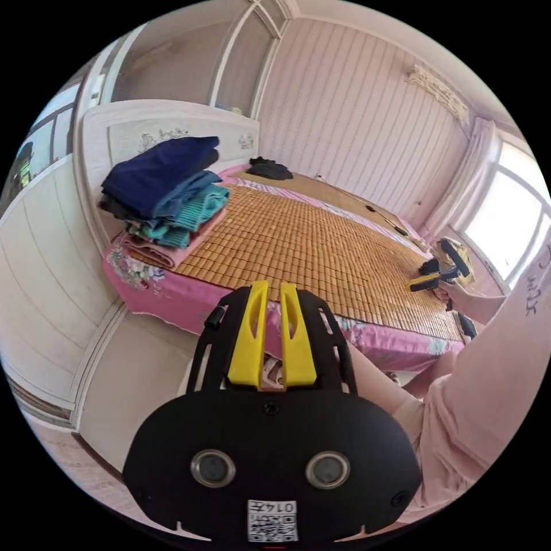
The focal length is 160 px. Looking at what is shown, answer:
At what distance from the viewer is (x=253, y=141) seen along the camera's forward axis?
4.850 feet

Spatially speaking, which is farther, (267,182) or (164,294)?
(267,182)

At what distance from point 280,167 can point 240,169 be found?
440mm

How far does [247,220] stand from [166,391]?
94.6cm

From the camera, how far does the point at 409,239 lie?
129.6 centimetres

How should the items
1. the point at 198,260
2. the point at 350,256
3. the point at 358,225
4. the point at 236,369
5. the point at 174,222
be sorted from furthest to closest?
the point at 358,225 > the point at 350,256 > the point at 198,260 > the point at 174,222 > the point at 236,369

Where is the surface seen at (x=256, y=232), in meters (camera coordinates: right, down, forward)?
(-0.092, -0.198, 0.648)

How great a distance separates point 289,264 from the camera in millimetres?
559

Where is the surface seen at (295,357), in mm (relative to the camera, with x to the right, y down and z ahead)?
(8, 35, 69)

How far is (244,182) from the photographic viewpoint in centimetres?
111.5

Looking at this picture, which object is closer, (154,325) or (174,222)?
(174,222)

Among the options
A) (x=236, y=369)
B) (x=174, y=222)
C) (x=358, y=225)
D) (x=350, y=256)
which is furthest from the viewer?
(x=358, y=225)

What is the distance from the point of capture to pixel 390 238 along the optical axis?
3.569 ft

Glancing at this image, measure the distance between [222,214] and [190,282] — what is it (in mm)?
327

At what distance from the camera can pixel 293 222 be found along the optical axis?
2.613 feet

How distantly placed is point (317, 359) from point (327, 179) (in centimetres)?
235.0

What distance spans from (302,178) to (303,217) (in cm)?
122.8

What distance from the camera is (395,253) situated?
918 millimetres

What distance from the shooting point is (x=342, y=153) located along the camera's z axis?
5.148 ft

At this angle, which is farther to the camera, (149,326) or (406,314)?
(149,326)

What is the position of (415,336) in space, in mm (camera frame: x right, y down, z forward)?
(534, 216, 473)

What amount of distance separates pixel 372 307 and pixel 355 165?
2051 millimetres

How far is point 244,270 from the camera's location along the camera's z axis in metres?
0.494
